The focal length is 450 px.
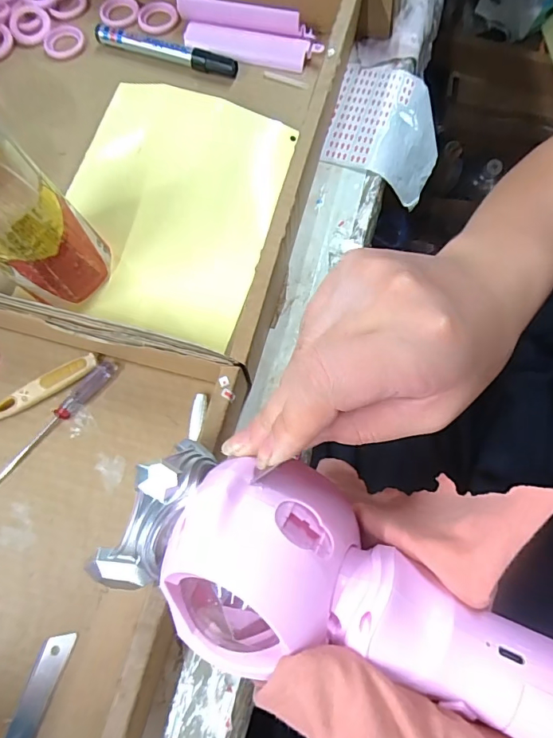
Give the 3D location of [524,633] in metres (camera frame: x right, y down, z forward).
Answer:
(0.095, 0.102, 0.172)

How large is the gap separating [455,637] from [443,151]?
0.911m

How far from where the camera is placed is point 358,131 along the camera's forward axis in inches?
15.11

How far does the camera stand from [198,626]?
0.578ft

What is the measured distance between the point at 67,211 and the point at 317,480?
230 millimetres

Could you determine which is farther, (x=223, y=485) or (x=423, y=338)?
(x=223, y=485)

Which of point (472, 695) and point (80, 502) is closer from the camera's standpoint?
point (472, 695)

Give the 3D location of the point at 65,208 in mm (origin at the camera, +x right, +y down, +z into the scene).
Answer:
(-132, -101, 281)

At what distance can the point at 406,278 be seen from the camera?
153 millimetres

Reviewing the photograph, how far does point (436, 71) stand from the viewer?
0.712 meters

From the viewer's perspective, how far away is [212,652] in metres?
0.174

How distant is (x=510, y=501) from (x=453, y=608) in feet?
0.152

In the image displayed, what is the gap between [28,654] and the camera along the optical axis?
278mm

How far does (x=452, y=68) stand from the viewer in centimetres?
71.3

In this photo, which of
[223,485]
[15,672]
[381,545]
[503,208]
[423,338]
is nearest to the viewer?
[423,338]

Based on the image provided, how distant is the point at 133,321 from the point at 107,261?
0.049 meters

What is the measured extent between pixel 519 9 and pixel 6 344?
86.6 centimetres

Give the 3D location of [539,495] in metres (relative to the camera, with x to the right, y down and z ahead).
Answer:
(0.098, 0.047, 0.167)

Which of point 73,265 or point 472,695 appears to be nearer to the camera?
point 472,695

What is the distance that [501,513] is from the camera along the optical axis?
17.1 centimetres

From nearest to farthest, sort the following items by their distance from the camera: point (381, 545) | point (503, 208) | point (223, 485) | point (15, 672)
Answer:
point (223, 485) → point (381, 545) → point (503, 208) → point (15, 672)

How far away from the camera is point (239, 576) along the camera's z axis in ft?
0.517

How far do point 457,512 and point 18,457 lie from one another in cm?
28.5
